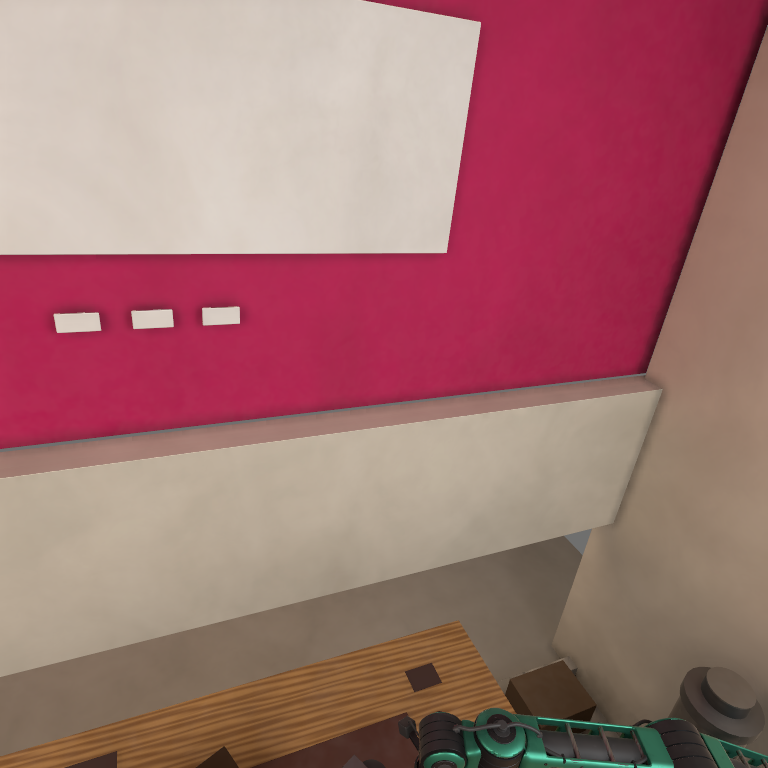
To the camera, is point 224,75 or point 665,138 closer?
point 224,75

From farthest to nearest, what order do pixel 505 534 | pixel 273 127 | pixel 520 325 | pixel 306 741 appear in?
pixel 505 534 > pixel 520 325 > pixel 306 741 > pixel 273 127

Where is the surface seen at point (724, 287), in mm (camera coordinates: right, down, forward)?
(977, -277, 1588)

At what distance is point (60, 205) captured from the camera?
39.54 inches

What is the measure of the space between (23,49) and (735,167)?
1.676m

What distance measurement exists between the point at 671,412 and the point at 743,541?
42.4cm

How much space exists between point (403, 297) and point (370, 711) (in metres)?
1.020

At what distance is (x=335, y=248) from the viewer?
124.3 cm

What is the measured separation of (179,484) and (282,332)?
42.4 cm

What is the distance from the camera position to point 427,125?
1196 mm

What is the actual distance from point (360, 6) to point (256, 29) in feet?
0.672

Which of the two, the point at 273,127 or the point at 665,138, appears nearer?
the point at 273,127

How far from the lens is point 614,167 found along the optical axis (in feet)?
4.832

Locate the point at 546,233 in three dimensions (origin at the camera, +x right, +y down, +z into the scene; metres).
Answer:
(0.436, -0.404, 1.485)

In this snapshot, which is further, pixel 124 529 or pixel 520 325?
pixel 520 325

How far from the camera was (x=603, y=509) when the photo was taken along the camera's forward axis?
6.569ft

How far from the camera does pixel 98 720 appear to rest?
2011 millimetres

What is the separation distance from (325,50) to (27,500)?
1.086 meters

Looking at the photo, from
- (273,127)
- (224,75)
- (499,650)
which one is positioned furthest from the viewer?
(499,650)

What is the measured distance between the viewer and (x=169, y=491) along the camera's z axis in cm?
127.4

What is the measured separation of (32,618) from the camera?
1288 mm

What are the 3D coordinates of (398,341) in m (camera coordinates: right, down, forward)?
(0.038, -0.112, 1.461)

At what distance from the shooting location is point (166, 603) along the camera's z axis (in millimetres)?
1421
